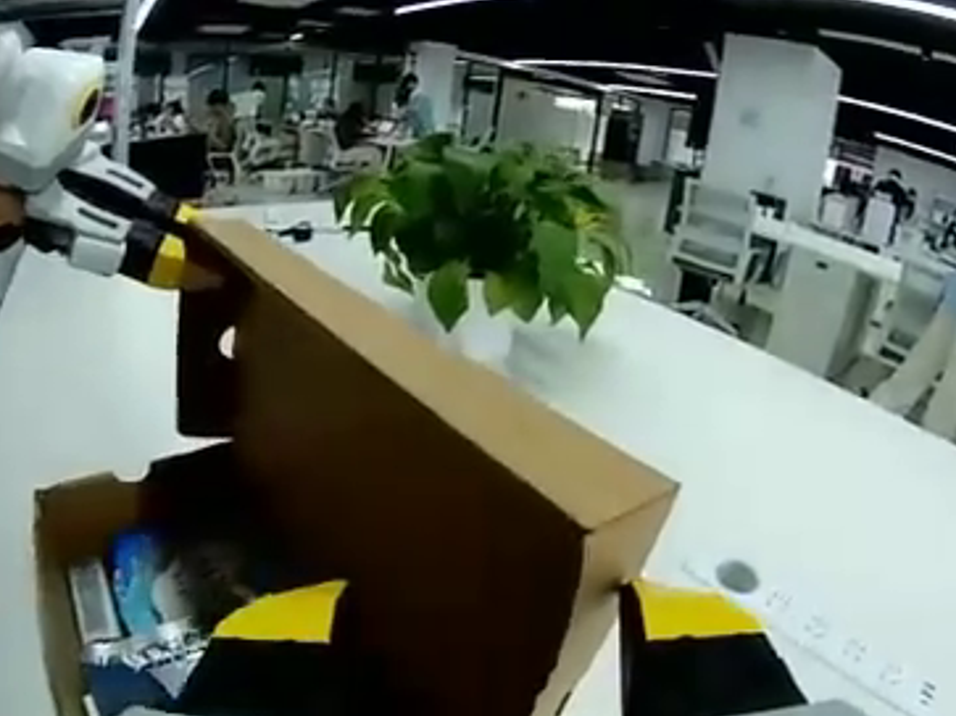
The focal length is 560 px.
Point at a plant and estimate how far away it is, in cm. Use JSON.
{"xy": [514, 222], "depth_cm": 61.0}
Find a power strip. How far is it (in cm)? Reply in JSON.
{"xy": [794, 619], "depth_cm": 36.4}
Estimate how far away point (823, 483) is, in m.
0.553
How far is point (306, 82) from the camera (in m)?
5.716
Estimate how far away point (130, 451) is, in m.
0.463
